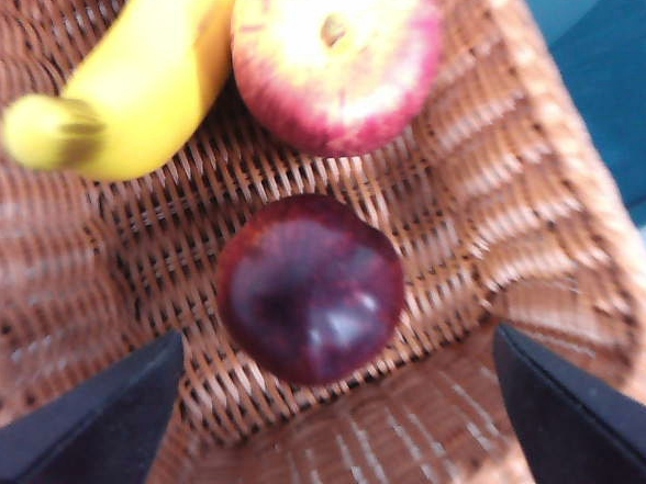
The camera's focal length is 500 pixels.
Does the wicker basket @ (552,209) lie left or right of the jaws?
Right
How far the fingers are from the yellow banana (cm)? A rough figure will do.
Approximately 9 cm
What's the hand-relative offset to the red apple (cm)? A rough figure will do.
Left: 0 cm; up: 7 cm; forward: 5 cm
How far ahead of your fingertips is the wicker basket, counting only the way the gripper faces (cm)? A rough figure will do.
Approximately 6 cm
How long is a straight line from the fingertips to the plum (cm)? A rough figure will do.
Approximately 2 cm
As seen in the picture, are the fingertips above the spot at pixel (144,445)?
Yes
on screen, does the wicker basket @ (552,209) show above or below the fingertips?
Above
